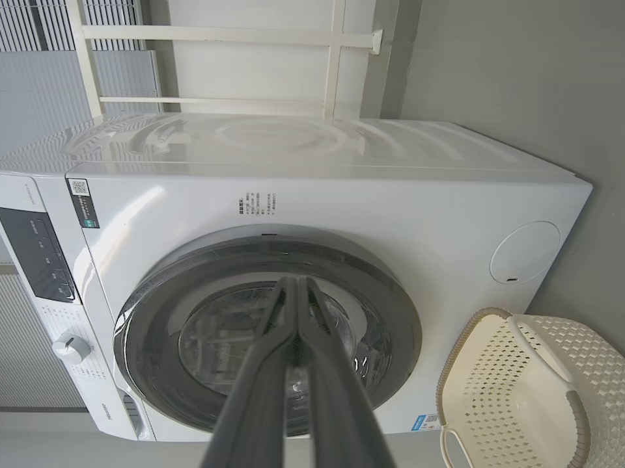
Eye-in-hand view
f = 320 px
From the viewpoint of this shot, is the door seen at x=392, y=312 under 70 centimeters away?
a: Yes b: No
a
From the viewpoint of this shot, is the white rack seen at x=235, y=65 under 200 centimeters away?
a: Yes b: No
a
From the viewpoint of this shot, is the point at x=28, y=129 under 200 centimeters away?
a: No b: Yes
b
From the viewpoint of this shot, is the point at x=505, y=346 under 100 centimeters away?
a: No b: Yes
b
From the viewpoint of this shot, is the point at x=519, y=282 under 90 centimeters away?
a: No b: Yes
b
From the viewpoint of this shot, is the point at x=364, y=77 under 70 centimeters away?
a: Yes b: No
b
